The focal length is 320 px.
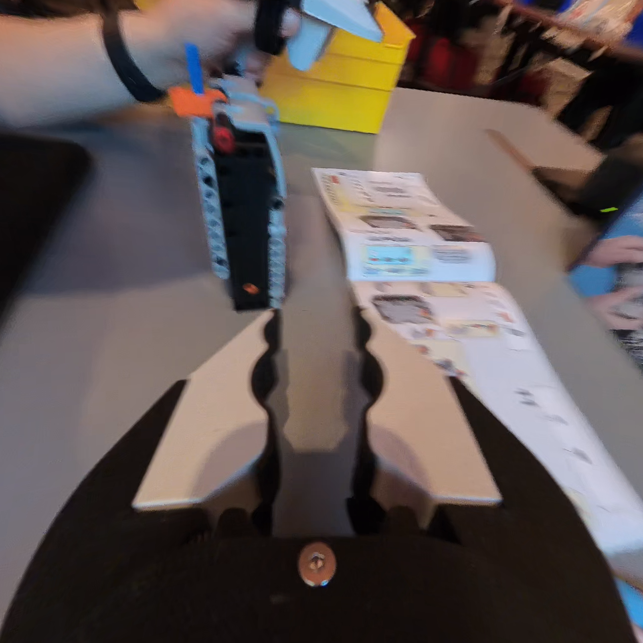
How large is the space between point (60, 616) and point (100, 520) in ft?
0.047

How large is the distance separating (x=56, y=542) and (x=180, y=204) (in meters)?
0.282

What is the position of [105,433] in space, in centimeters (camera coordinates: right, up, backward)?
(-10.6, -5.6, -15.6)

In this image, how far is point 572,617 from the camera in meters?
0.045

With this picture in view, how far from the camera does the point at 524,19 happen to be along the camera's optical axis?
2205mm

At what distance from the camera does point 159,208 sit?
0.280 m

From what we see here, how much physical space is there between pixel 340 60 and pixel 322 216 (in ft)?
0.684

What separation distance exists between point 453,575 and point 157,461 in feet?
0.198

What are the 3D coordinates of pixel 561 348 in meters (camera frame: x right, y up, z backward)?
(0.175, -0.021, -0.234)

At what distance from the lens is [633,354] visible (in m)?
0.235

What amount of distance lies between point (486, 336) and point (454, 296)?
0.038 meters

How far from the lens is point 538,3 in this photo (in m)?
1.998

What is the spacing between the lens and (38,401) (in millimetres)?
161

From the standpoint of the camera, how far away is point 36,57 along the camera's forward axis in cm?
29.5

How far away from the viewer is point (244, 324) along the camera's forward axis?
0.211m

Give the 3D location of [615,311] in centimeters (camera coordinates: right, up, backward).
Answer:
(22.6, 0.7, -24.9)

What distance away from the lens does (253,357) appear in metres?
0.102

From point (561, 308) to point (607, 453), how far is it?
0.123m
